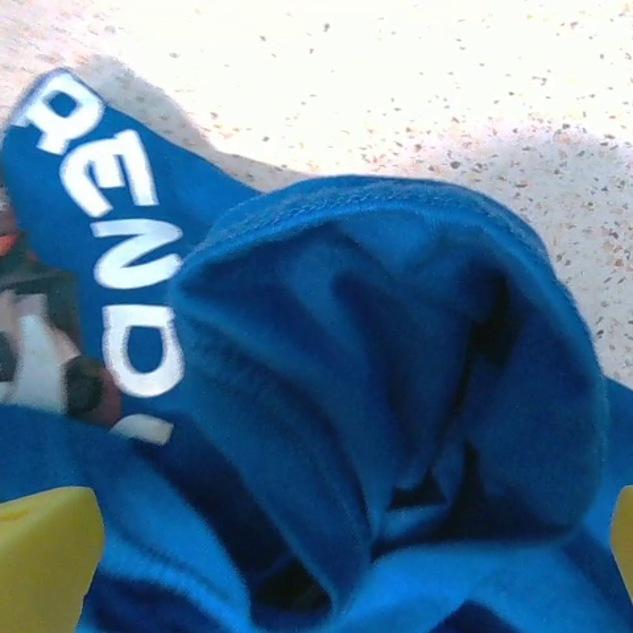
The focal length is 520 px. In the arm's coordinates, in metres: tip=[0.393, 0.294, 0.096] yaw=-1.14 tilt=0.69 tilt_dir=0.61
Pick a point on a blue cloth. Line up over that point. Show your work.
Blue cloth: at (402, 449)
Where the gripper would land: (378, 491)
Gap right in the picture ~ 0.006 m
Gap up in the picture ~ 0.010 m
Picture right, in the arm's axes = (cos(yaw), sin(yaw)) = (cos(-1.14), sin(-1.14)) = (0.418, -0.909)
Picture up, in the arm's axes = (-sin(yaw), cos(yaw)) = (0.909, 0.418)
Move = gap right * picture right + gap up * picture up = 0.006 * (0.418, -0.909) + 0.010 * (0.909, 0.418) = (0.012, -0.001) m
Target = tip + move = (0.393, 0.294) + (0.012, -0.001) = (0.405, 0.293) m
Distance to move = sqrt(0.012**2 + (-0.001)**2) = 0.012 m
Lined up before the move (within 0.02 m)? 0.012 < 0.02, so yes
